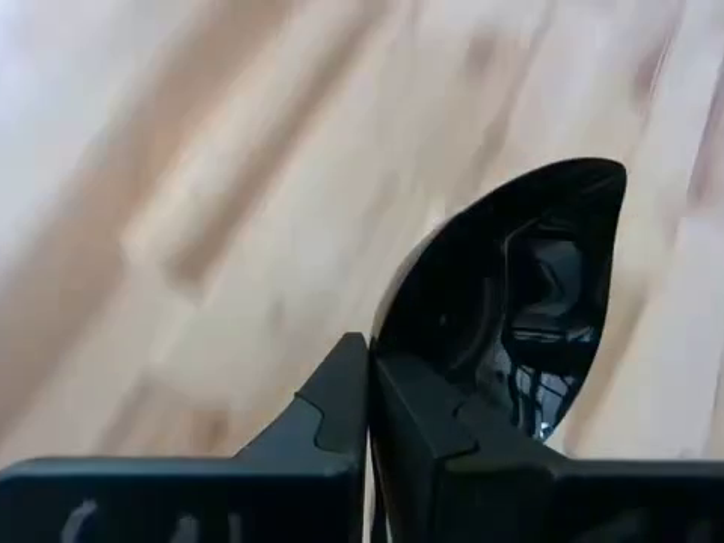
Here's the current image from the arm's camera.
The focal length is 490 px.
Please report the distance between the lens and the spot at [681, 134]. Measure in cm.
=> Roughly 34.3 cm.
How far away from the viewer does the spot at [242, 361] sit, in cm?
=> Maybe 21.8 cm.
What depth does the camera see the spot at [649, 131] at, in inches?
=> Approximately 13.2 in.
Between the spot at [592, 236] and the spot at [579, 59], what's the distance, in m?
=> Looks like 0.260 m.
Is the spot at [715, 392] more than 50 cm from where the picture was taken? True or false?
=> false
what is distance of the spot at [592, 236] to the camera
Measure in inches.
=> The spot at [592, 236] sits about 5.2 in away.
